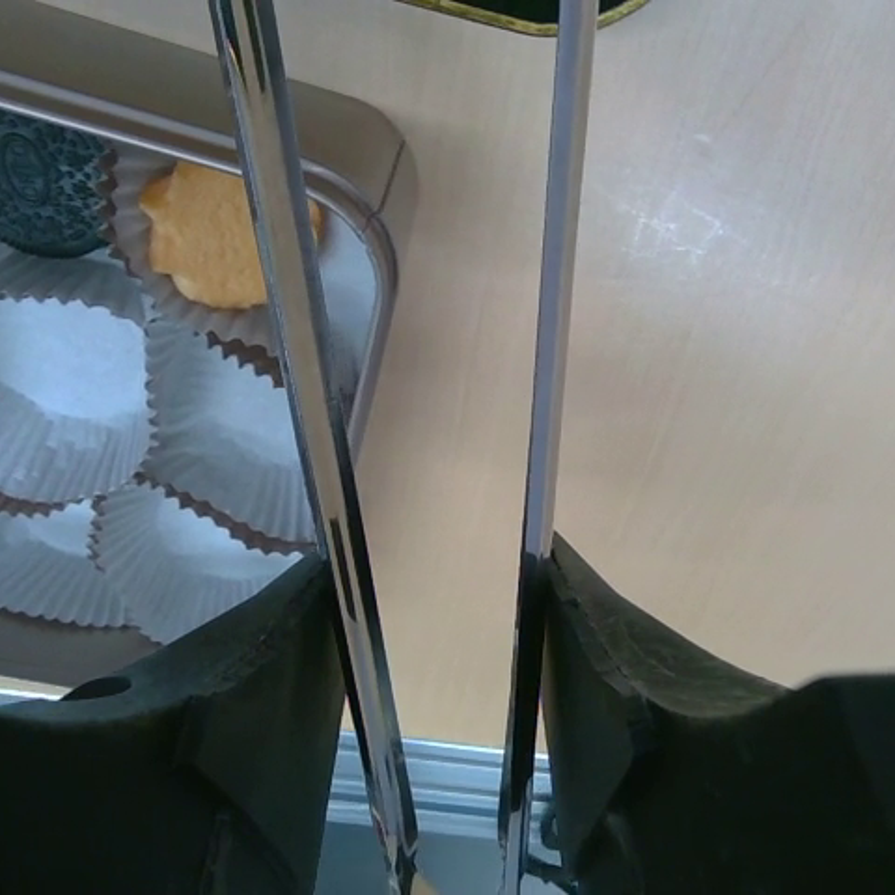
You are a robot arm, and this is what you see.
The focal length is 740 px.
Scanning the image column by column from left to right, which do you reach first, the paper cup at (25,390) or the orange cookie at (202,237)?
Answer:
The paper cup.
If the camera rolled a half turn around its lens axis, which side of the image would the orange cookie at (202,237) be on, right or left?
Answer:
Right.
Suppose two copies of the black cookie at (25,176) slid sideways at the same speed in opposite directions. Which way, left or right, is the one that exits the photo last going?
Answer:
Right.
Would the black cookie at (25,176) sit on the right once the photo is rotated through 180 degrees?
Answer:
Yes.
